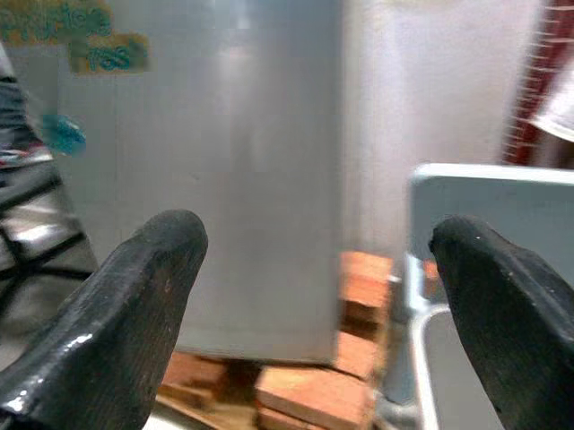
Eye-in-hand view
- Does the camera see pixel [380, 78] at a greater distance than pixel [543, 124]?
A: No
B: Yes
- B
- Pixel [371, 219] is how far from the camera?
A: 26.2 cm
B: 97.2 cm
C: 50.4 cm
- B
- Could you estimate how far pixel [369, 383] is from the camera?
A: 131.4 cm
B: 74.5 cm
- B
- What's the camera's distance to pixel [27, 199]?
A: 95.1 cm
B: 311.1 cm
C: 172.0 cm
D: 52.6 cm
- A
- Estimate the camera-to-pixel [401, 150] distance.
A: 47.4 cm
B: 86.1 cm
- B
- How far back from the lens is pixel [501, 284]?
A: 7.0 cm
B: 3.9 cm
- A
